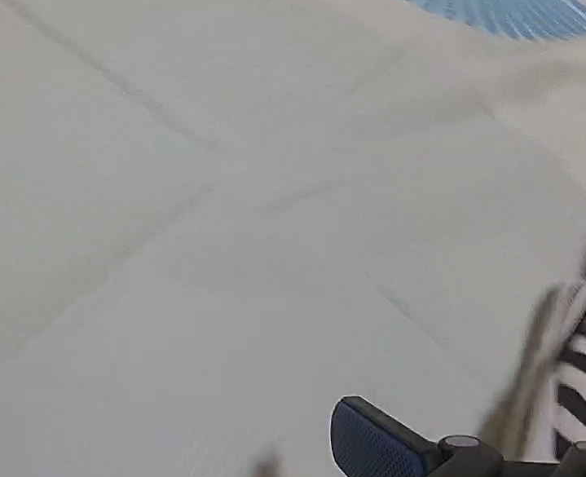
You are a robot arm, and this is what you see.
Prompt: What is the distance between the camera and point (297, 72)?
1: 23.4 inches
2: 12.8 inches
Response: 2: 12.8 inches

Prompt: Camera distance of point (398, 265)?
1: 5.5 inches
2: 11.0 inches
3: 21.8 inches
Response: 2: 11.0 inches

Prompt: What's the distance to point (182, 1) from the camera position?
1: 13.2 inches
2: 6.0 inches
3: 8.9 inches
Response: 1: 13.2 inches

Prompt: Of the two, point (355, 354) and point (228, 108), which is closest to the camera?
1: point (228, 108)
2: point (355, 354)
Response: 2: point (355, 354)

Prompt: How far away from the viewer does point (535, 162) sit?
1: 26.2 inches
2: 13.5 inches
Response: 2: 13.5 inches

Prompt: Please report the distance between the lens and point (242, 51).
1: 39.2 inches
2: 22.4 inches
3: 68.8 inches
4: 12.7 inches
Response: 4: 12.7 inches

